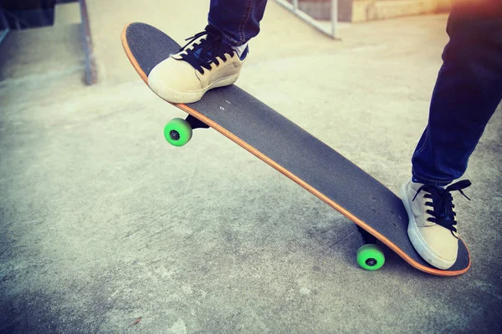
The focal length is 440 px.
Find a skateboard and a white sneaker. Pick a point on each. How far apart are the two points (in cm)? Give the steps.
Skateboard: pixel (289, 155), depth ≈ 79.3 cm
White sneaker: pixel (197, 68), depth ≈ 81.2 cm
Gap in the image plane ≈ 23.3 cm
Depth gap = 81.2 - 79.3 = 1.9 cm
Total distance = sqrt(gap in the image plane^2 + depth gap^2) = sqrt(23.3^2 + 1.9^2) = 23.4 cm
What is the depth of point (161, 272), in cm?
79.5
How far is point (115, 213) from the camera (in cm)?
96.9
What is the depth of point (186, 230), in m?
0.895
